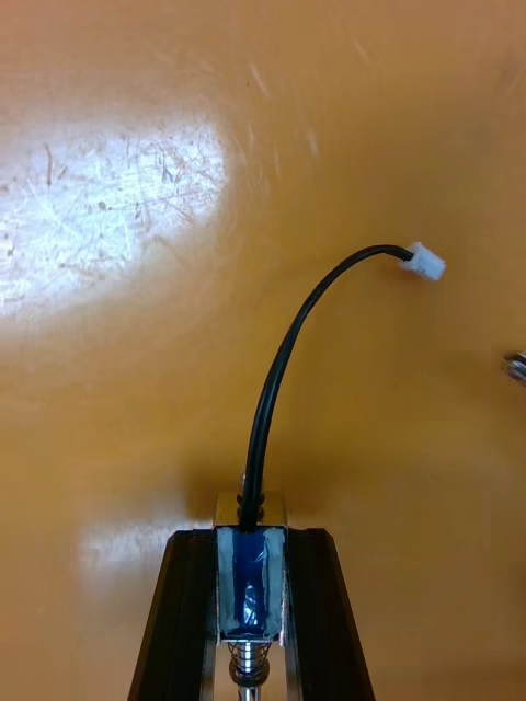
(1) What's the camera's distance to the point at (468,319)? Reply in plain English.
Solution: Along the camera's viewing axis, the point at (468,319) is 9.9 cm out.
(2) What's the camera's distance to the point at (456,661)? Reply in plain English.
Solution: Along the camera's viewing axis, the point at (456,661) is 12.7 cm out.
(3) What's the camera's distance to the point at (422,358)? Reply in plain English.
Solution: Along the camera's viewing axis, the point at (422,358) is 10.2 cm out.
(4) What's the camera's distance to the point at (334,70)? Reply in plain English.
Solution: Along the camera's viewing axis, the point at (334,70) is 8.7 cm out.
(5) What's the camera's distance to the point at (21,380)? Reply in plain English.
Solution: Along the camera's viewing axis, the point at (21,380) is 10.5 cm out.
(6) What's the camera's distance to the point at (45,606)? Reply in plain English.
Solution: Along the camera's viewing axis, the point at (45,606) is 12.3 cm out.
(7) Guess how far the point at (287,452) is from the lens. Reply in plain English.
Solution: The camera depth at the point at (287,452) is 10.9 cm.
